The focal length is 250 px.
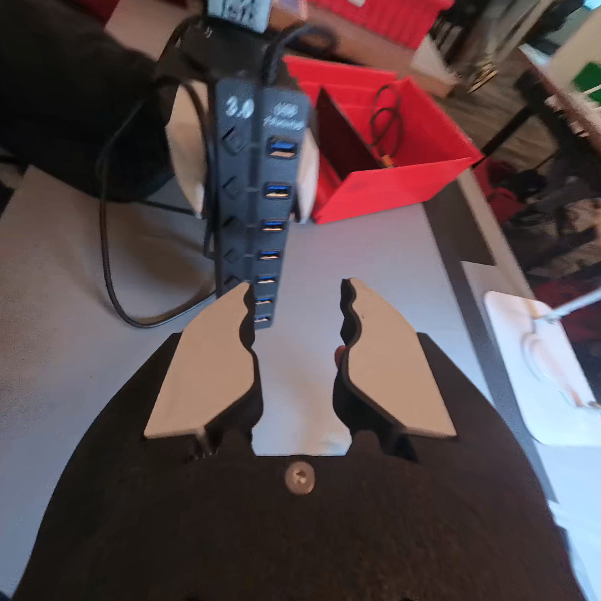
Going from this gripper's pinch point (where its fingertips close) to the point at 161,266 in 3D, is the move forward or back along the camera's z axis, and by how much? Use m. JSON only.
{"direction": "forward", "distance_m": 0.128}

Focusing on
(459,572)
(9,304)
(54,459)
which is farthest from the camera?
(9,304)

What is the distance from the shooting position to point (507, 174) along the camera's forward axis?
1782 millimetres

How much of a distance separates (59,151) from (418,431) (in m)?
0.402

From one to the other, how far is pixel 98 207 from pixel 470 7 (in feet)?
12.653

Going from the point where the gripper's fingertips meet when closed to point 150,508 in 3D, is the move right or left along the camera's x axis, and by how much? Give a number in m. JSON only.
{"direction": "left", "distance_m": 0.026}

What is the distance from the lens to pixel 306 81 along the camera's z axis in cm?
37.2

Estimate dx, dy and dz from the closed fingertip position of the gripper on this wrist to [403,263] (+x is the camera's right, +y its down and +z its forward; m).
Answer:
(0.161, -0.050, 0.250)

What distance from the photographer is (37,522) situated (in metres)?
0.171

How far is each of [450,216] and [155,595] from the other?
23.24 inches

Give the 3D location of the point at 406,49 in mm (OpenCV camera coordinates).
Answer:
(278, -660, 663)

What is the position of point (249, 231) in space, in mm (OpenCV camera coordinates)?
(-32, -42, 155)

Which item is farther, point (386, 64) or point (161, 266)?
point (386, 64)

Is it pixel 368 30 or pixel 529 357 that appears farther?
pixel 368 30

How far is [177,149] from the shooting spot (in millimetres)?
138

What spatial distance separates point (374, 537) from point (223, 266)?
5.97 inches

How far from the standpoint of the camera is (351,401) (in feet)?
0.231

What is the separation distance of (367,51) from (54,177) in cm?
68.5

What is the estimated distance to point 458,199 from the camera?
1.738 feet

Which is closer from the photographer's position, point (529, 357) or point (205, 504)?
point (205, 504)

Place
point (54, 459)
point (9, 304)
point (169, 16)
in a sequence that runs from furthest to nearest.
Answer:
point (169, 16), point (9, 304), point (54, 459)

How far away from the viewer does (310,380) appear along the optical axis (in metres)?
0.271

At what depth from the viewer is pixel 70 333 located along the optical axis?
22.2cm

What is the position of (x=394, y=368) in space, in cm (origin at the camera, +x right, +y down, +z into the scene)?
(2.9, 2.1, 7.8)

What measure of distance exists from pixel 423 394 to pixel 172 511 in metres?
0.063

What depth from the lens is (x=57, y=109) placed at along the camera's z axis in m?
0.267

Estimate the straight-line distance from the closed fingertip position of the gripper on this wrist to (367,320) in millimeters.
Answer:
56
